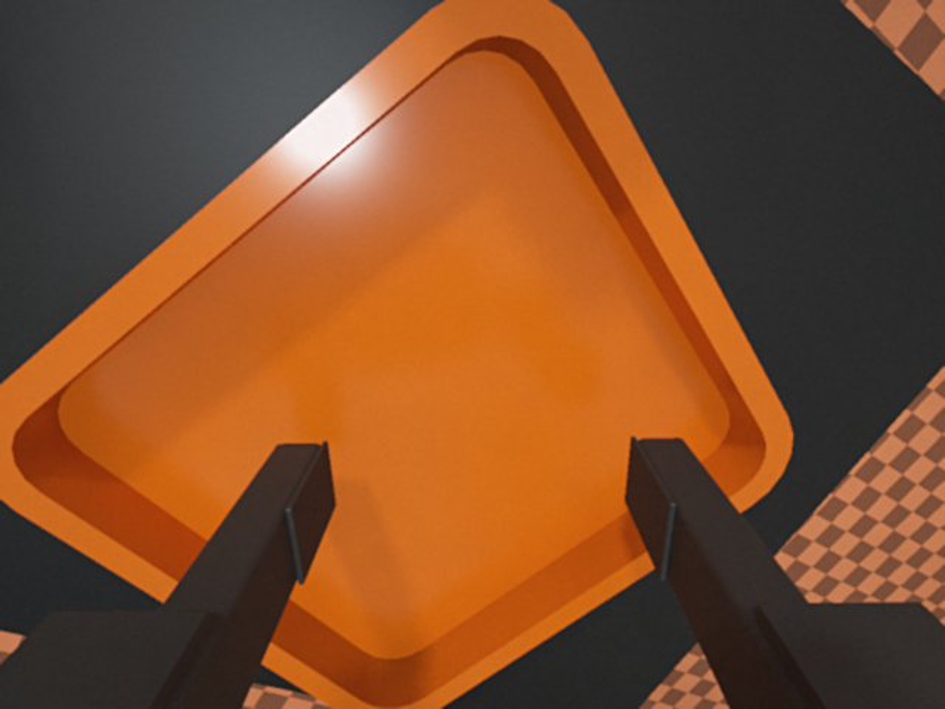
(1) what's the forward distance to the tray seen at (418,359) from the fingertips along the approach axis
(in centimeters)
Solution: 1.4 cm
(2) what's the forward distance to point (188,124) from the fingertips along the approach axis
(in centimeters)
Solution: 0.9 cm
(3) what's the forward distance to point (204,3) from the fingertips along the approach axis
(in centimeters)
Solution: 0.9 cm
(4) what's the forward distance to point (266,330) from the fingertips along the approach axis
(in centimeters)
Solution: 0.9 cm
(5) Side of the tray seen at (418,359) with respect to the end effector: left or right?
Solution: Left
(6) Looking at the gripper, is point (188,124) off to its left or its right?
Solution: Left
